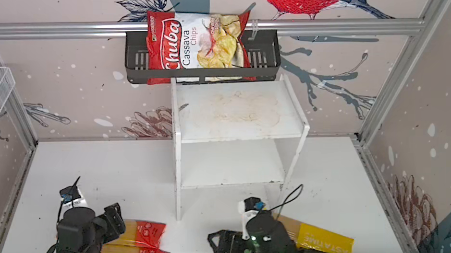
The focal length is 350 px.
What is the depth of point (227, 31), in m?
0.869
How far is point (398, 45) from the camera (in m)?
1.010
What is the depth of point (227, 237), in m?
0.756
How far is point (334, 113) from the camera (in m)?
1.207
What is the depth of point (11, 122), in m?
1.169
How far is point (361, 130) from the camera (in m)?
1.252
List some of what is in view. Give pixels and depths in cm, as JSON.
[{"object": "white two-tier shelf", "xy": [247, 135], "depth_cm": 78.2}, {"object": "red cassava chips bag", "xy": [175, 40], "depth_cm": 88.1}]
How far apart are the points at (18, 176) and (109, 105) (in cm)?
40.1
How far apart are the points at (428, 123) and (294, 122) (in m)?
0.432
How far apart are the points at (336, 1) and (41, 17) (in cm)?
78.9
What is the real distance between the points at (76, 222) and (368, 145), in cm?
109.5
